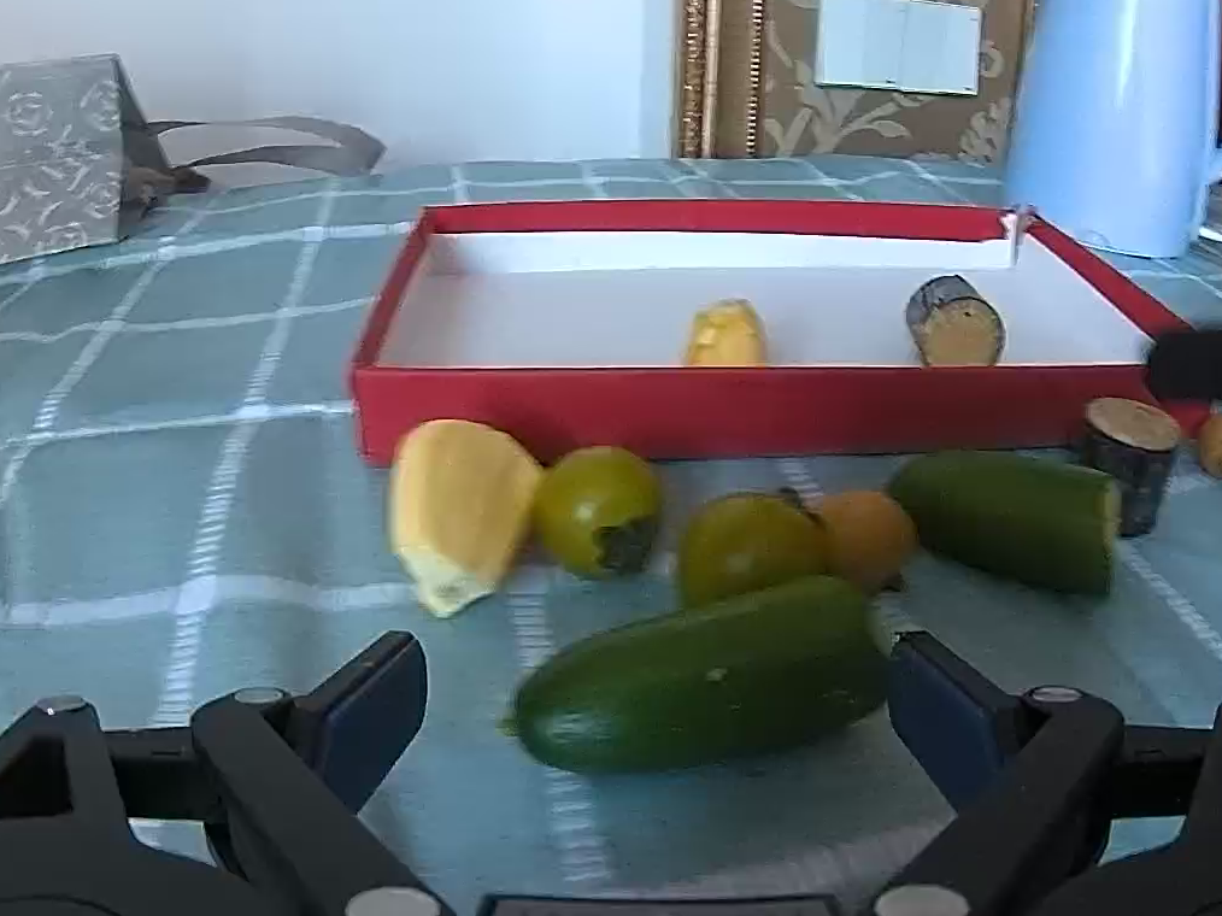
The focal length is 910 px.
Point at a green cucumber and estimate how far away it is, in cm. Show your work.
Pixel: (773, 669)
Edges: (518, 736), (876, 640)
Apparent span = sqrt((876 - 518)**2 + (736 - 640)**2) = 371 px
Actual span ~ 7.4 cm
Depth = focal length * actual span / apparent span = 910 * 7.4 / 371 = 18.2 cm
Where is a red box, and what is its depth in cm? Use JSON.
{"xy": [605, 293], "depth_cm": 41.1}
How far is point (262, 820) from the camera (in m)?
0.070
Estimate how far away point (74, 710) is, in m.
0.085
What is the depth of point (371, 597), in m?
0.223
